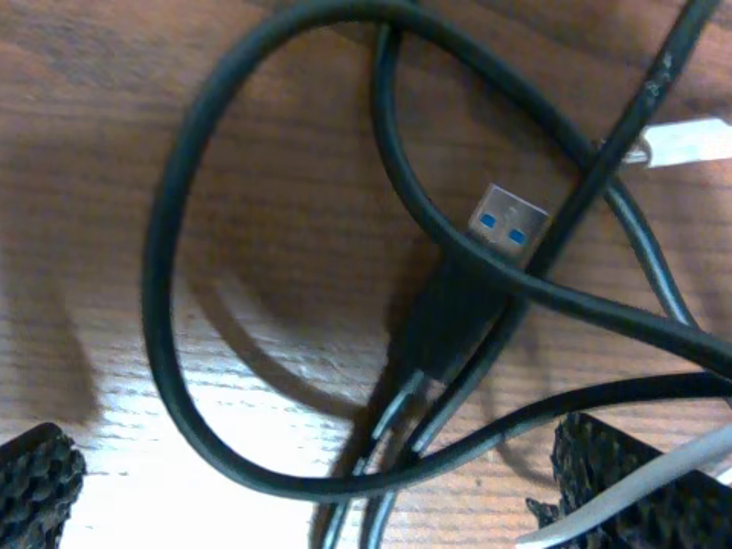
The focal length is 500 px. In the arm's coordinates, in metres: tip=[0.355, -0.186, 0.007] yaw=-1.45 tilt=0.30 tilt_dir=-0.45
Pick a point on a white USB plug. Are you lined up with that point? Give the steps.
White USB plug: pixel (703, 139)
Where the gripper would land: (298, 414)
Gap right in the picture ≈ 0.089 m
Gap up in the picture ≈ 0.061 m
Picture right, in the arm's axes = (cos(yaw), sin(yaw)) = (cos(-1.45), sin(-1.45)) = (0.121, -0.993)
Picture up, in the arm's axes = (-sin(yaw), cos(yaw)) = (0.993, 0.121)
Move = gap right × picture right + gap up × picture up = 0.089 × (0.121, -0.993) + 0.061 × (0.993, 0.121) = (0.071, -0.081) m
Goal = tip + move = (0.355, -0.186) + (0.071, -0.081) = (0.426, -0.267) m
Length of the move = √(0.071² + (-0.081)²) = 0.108 m
Lined up (within 0.02 m)? 0.108 ≥ 0.02, so no
